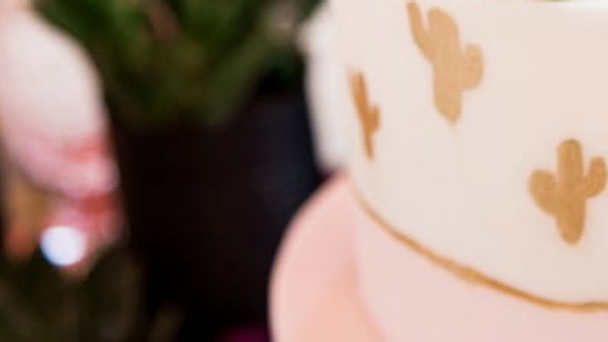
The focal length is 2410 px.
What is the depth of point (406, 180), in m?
0.65
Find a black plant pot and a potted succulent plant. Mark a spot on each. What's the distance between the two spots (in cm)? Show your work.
Black plant pot: pixel (215, 206), depth ~ 80.0 cm
Potted succulent plant: pixel (192, 52), depth ~ 78.5 cm
Gap in the image plane ~ 5.2 cm
Depth gap = 80.0 - 78.5 = 1.5 cm
Distance = sqrt(gap in the image plane**2 + depth gap**2) = sqrt(5.2**2 + 1.5**2) = 5.4 cm
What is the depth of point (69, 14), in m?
0.78
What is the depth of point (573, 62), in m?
0.60
